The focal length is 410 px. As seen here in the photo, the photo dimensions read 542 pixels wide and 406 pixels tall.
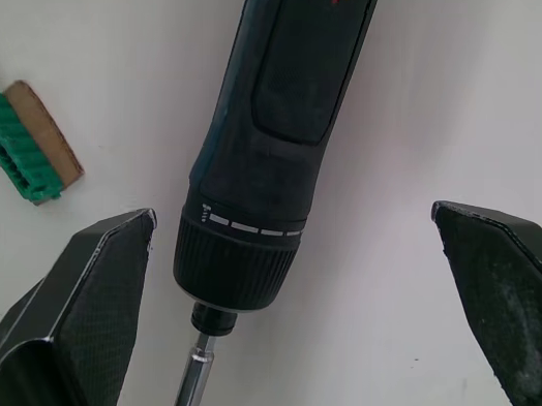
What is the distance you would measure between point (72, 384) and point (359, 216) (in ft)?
0.335

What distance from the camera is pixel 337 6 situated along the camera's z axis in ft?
0.338

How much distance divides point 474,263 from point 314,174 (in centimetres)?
5.1

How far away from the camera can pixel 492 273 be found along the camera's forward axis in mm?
79

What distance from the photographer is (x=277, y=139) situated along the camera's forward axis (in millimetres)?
111

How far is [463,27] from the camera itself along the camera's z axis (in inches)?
5.05

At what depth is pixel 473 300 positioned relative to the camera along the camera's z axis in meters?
0.087

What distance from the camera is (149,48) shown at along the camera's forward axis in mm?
148

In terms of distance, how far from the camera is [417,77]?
13.2 cm

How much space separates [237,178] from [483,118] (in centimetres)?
8.4

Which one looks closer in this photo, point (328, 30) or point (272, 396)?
point (328, 30)

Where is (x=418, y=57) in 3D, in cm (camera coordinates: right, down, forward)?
(4.8, -4.8, 13.1)

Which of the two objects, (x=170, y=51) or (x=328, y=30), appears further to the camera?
(x=170, y=51)

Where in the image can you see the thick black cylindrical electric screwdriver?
(290,103)

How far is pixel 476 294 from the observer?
0.280 ft

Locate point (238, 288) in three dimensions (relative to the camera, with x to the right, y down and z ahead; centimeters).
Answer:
(-1.0, 2.6, 12.3)
